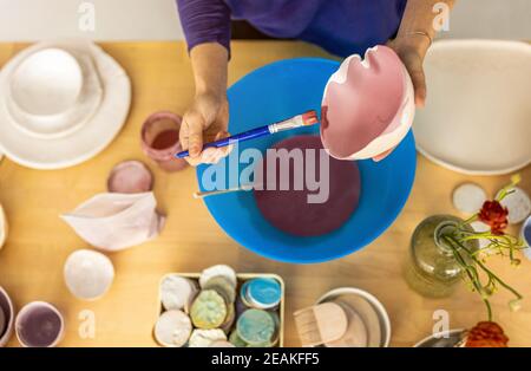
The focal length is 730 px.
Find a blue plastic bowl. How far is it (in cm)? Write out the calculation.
Pixel: (287, 103)
Endpoints: (247, 77), (355, 249)
Apparent size = √((355 - 247)² + (249 - 77)²) = 203 px
Actual size ≈ 32.3 cm
Distance = focal length × actual size / apparent size = 730 × 32.3 / 203 = 116.2 cm
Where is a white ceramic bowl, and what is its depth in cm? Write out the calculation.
Pixel: (46, 83)
Endpoints: (13, 101), (78, 65)
Apparent size = √((78 - 13)² + (101 - 65)²) = 74 px
Actual size ≈ 12.9 cm
Distance = focal length × actual size / apparent size = 730 × 12.9 / 74 = 127.3 cm
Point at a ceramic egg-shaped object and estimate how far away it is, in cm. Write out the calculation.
Pixel: (367, 105)
Endpoints: (342, 158), (392, 50)
Apparent size = √((392 - 342)² + (158 - 50)²) = 119 px
Actual size ≈ 16.6 cm
Distance = focal length × actual size / apparent size = 730 × 16.6 / 119 = 101.8 cm
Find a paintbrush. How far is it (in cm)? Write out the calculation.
Pixel: (262, 131)
Endpoints: (175, 156), (316, 116)
Apparent size = √((316 - 175)² + (156 - 116)²) = 147 px
Actual size ≈ 20.6 cm
Distance = focal length × actual size / apparent size = 730 × 20.6 / 147 = 102.3 cm
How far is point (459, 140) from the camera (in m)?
1.236
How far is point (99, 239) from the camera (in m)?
1.173
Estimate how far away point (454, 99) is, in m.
1.259
